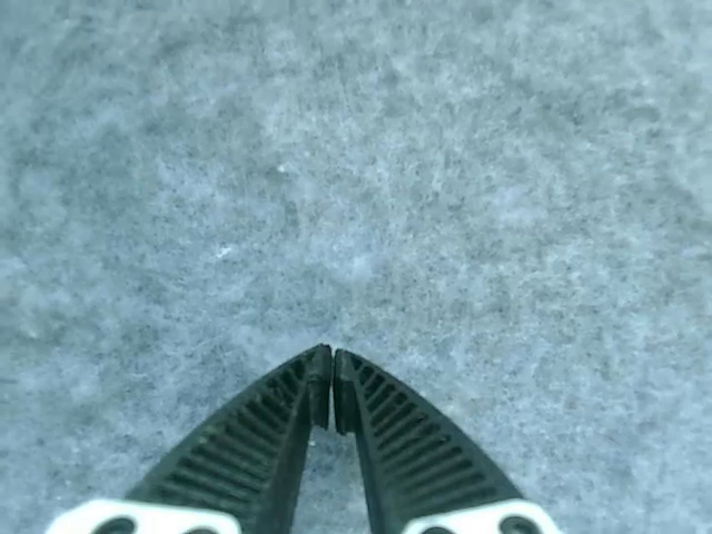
From this vantage point, how far off is the spot at pixel (371, 171)?
(A) 95 millimetres (B) 141 millimetres (C) 209 millimetres
-> B
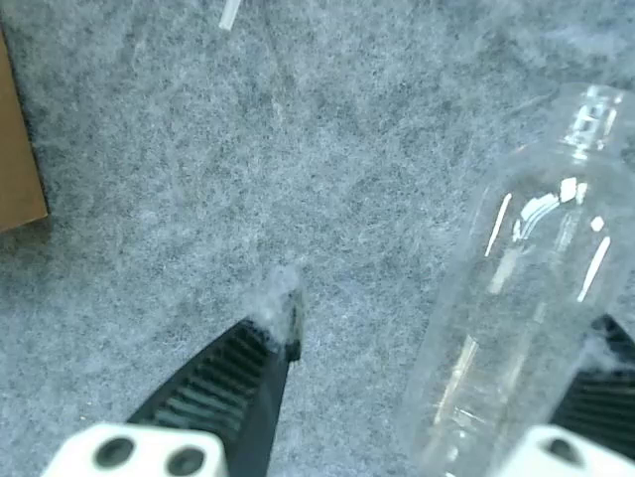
From this vantage point, how far off is the spot at pixel (107, 285)?
(A) 166 millimetres (B) 100 millimetres
-> A
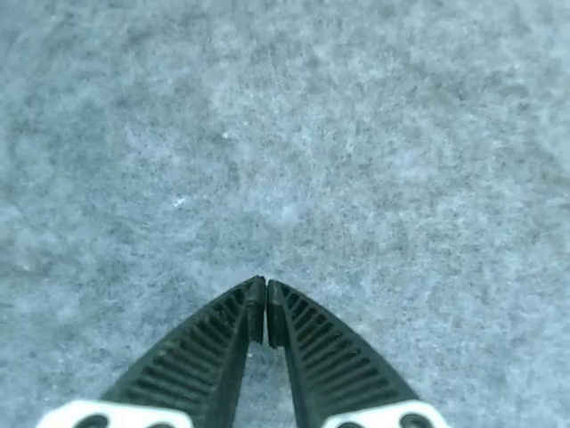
From this vantage point, how far off is the spot at pixel (411, 61)?
(A) 96 millimetres (B) 208 millimetres (C) 141 millimetres (D) 305 millimetres
-> C
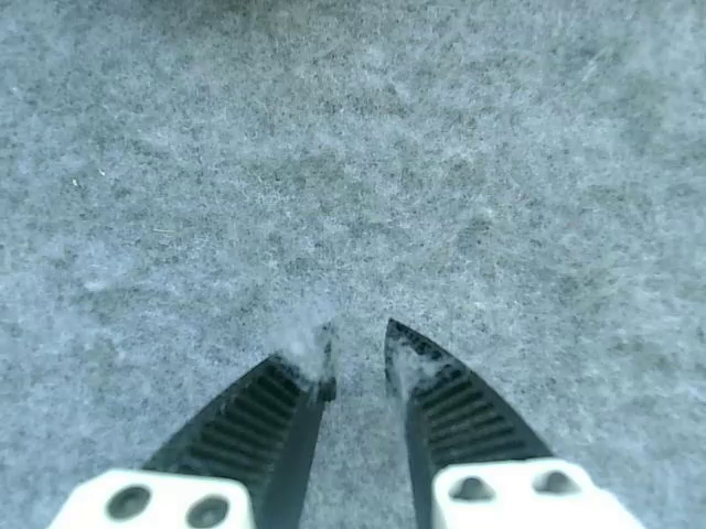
From this vantage point, how far off is the spot at pixel (137, 357)?
(A) 140 millimetres (B) 199 millimetres (C) 98 millimetres
-> A
